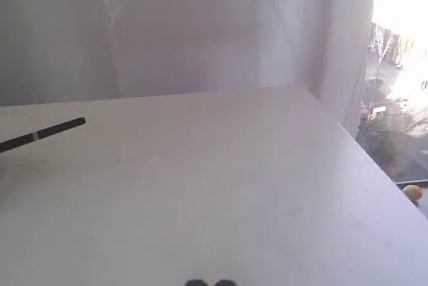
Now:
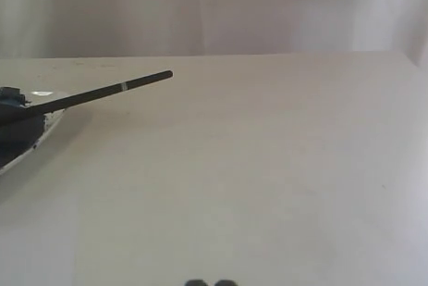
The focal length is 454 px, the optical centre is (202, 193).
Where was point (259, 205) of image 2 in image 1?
[180, 243]
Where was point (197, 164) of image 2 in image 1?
[117, 208]
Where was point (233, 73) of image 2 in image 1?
[149, 114]
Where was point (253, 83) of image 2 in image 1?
[169, 123]
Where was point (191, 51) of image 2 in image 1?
[107, 94]
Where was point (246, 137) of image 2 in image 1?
[165, 177]
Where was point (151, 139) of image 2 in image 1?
[68, 186]
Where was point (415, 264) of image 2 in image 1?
out of view
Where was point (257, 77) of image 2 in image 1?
[173, 117]
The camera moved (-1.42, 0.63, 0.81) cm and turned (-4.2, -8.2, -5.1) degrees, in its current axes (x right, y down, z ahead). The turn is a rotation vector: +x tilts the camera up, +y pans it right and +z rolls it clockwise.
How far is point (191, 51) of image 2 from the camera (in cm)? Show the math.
In image 1: (107, 94)
Lens distortion: small
Corrected for the turn = (107, 94) rotated by (4.2, 8.2, 5.1) degrees = (183, 55)
Disparity in x = 183 − 191 = -8 px, too small to triangulate
Estimated depth ≈ 78.5 cm
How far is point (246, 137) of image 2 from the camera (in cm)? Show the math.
In image 1: (165, 177)
Lens distortion: small
Corrected for the turn = (165, 177) rotated by (4.2, 8.2, 5.1) degrees = (233, 143)
Disparity in x = 233 − 246 = -13 px
Pixels from centre = 233 − 202 = 31 px
Depth = (focal length × move right − pixels from centre × move ahead) / disparity = (454 × (-1.42) − 31 × 0.81) / (-13) = (-644.68 − 25.11) / (-13) = -669.79 / (-13) = 51.5 cm
